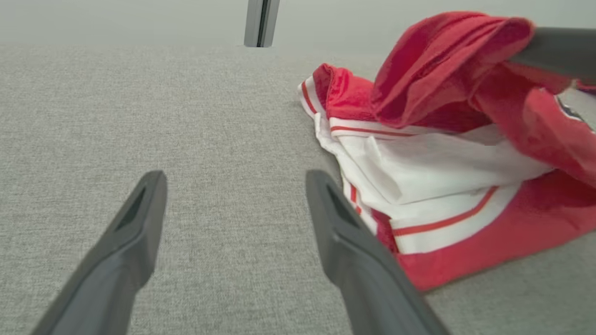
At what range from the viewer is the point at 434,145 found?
0.809 feet

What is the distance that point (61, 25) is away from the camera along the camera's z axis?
2.025ft

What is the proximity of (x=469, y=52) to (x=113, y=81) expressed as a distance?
10.60 inches

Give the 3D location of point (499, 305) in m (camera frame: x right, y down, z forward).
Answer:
(0.103, 0.071, 0.197)

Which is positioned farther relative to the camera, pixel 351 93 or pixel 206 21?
pixel 206 21

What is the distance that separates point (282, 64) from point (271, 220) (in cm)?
23.0

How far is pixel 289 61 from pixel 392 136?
18.2 centimetres

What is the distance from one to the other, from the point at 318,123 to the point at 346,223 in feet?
0.614

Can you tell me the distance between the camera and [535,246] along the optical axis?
0.226 metres

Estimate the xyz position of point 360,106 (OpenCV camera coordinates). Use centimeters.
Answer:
(4.5, -4.5, 26.7)

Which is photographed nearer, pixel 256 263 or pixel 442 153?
pixel 256 263

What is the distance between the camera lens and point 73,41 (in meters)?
0.640

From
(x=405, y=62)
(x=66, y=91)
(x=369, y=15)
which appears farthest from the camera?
(x=369, y=15)

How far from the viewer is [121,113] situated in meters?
0.249

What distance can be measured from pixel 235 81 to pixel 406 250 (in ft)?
0.705

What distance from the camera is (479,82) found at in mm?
207

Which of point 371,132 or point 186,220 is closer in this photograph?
point 186,220

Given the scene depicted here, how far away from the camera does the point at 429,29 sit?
0.211 metres

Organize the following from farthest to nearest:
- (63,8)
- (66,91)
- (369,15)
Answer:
1. (369,15)
2. (63,8)
3. (66,91)

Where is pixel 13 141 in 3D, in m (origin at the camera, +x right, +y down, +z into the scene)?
(-0.187, -0.017, 0.204)

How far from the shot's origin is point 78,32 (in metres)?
0.635

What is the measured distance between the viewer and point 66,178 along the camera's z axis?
19.0cm

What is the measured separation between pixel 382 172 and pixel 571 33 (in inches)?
4.32
